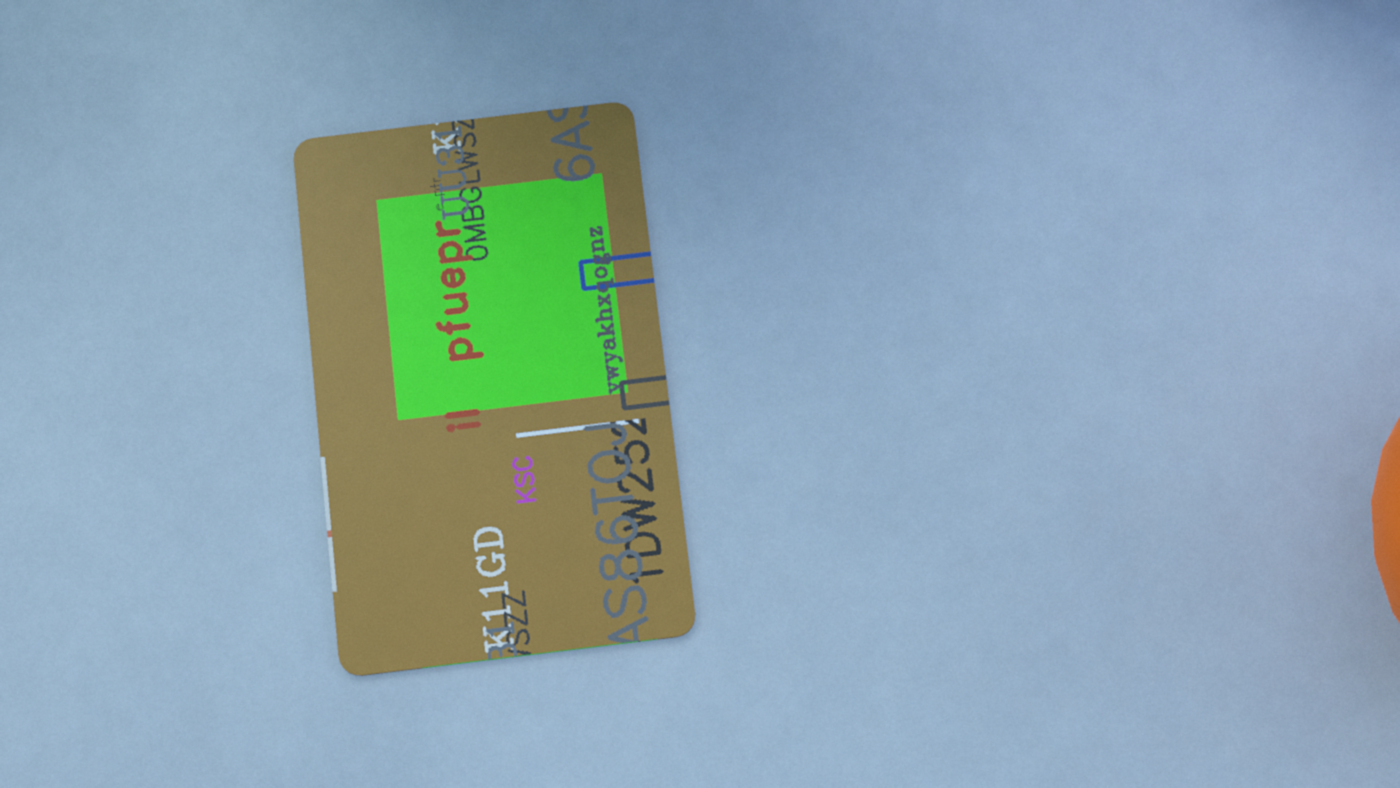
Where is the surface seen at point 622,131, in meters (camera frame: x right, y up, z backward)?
(-0.012, 0.041, -0.450)

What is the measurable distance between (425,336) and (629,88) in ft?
0.169

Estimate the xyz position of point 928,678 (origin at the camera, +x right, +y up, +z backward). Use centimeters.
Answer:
(3.4, -4.3, -42.8)

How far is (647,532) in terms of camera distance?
1.423 ft

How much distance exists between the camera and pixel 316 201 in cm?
44.8

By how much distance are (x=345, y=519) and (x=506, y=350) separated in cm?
3.6

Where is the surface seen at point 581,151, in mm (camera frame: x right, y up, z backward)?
(-19, 38, -450)

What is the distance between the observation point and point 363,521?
1.426 ft

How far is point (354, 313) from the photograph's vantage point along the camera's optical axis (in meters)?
0.443

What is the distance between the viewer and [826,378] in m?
0.440

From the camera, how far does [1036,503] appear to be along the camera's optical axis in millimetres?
435

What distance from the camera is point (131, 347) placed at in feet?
1.454

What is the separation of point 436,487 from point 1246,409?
4.90 inches

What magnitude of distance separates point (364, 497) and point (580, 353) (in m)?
0.040

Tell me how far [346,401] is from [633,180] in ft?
0.186

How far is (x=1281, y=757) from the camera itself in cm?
42.5

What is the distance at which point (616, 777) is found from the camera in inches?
16.74

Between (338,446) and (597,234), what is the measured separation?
5.2 centimetres
